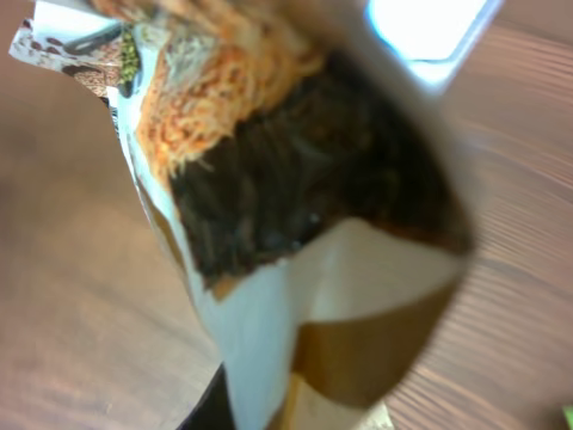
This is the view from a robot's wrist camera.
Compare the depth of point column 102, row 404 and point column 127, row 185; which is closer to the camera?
Point column 102, row 404
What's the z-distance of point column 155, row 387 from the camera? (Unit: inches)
13.6 inches
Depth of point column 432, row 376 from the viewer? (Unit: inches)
13.6 inches
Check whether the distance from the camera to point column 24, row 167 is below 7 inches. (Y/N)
N
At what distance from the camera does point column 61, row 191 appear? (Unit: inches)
15.6 inches
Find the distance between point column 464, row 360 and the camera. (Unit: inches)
13.7 inches
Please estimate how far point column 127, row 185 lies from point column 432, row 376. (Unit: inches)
13.6 inches
